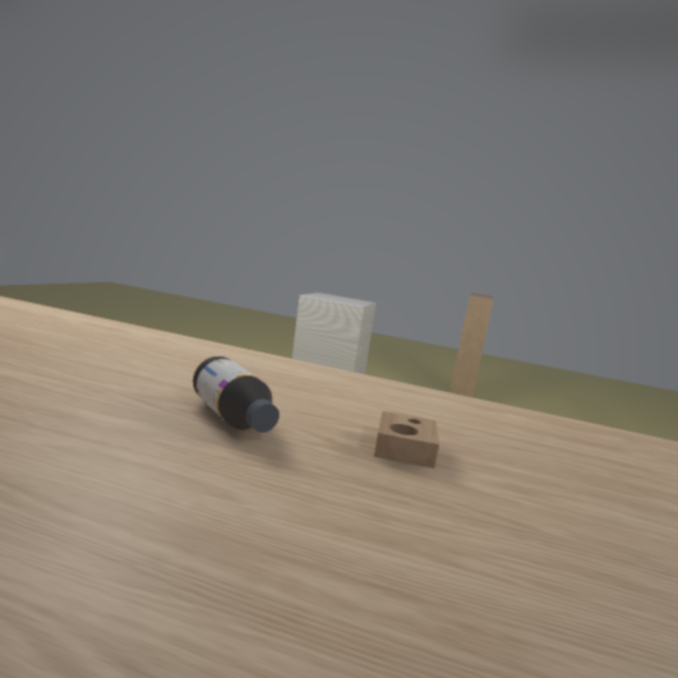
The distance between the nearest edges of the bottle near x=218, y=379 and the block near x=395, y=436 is 4 inches.
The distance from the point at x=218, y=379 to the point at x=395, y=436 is 8 inches.
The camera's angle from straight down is 79°.
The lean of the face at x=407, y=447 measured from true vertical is 0°.
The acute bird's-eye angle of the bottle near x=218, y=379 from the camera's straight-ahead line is 37°.
